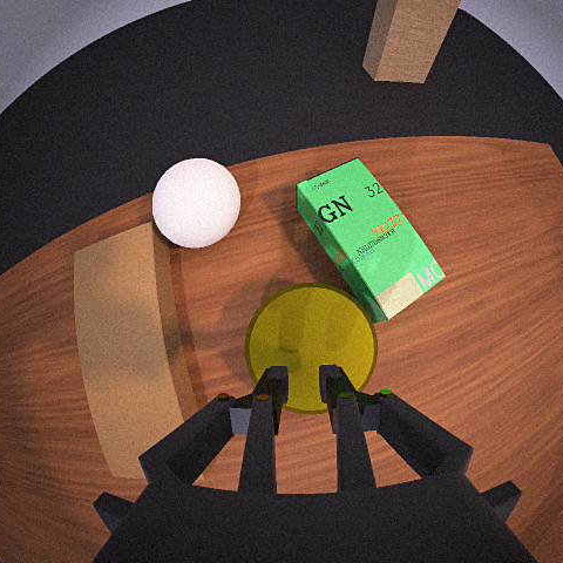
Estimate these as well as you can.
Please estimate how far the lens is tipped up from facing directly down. 13°
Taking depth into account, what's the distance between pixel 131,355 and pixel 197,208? 0.113m
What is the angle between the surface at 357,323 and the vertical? 90°
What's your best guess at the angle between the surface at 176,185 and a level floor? 9°
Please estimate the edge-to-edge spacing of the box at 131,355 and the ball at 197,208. 0.006m
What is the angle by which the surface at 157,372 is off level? 0°
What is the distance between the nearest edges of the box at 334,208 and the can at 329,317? 0.008m
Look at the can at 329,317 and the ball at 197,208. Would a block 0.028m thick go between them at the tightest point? yes
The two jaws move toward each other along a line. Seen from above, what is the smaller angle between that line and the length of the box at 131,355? 77°
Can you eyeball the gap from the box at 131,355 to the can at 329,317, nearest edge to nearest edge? 0.054m
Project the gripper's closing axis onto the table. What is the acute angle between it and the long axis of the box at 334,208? 59°
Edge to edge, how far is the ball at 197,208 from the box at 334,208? 0.042m
